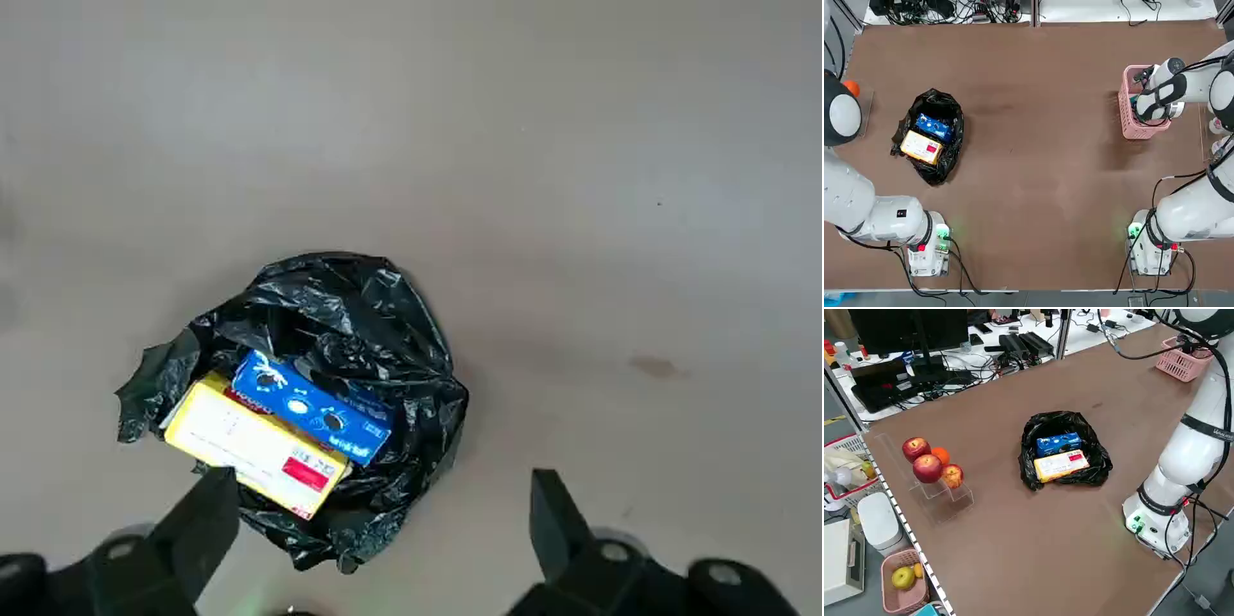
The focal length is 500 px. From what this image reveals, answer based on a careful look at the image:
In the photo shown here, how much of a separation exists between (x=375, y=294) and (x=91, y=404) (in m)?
0.394

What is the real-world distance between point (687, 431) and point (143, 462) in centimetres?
68.9

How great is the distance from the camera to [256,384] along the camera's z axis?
541mm

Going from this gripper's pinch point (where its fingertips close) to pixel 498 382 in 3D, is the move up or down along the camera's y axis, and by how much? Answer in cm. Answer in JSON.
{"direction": "down", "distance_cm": 3.1}

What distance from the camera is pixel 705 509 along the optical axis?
0.645m

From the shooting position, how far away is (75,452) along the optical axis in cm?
62.9

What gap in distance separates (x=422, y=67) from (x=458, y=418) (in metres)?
0.364

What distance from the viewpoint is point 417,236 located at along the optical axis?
21.88 inches

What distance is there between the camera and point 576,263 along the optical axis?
1.849ft

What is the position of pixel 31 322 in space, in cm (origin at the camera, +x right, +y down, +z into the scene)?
(-45.2, 0.9, 58.5)

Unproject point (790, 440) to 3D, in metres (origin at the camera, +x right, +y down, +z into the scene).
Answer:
(0.474, 0.158, 0.620)

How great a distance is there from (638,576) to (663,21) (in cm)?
57.7

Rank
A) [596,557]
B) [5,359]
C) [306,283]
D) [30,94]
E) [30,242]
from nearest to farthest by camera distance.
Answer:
[596,557] → [306,283] → [30,94] → [30,242] → [5,359]

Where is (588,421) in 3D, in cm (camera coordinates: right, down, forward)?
(21.7, 13.1, 61.3)

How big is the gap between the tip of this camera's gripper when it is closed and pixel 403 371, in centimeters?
33.5

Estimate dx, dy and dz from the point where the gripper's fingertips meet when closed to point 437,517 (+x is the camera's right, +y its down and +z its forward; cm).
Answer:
(4.0, 21.4, 49.3)

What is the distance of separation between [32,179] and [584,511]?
764 millimetres

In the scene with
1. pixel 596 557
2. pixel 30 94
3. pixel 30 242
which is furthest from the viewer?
pixel 30 242

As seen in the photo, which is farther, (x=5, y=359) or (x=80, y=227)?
(x=5, y=359)

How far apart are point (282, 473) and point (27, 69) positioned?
0.513 metres

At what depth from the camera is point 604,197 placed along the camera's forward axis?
21.46 inches

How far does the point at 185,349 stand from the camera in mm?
552

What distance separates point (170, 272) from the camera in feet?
1.864

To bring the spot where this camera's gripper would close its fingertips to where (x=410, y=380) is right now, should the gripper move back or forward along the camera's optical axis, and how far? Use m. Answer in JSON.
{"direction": "forward", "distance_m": 0.338}

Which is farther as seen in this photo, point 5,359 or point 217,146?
point 5,359

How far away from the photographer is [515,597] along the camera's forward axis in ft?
2.238

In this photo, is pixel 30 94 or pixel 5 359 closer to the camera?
pixel 30 94
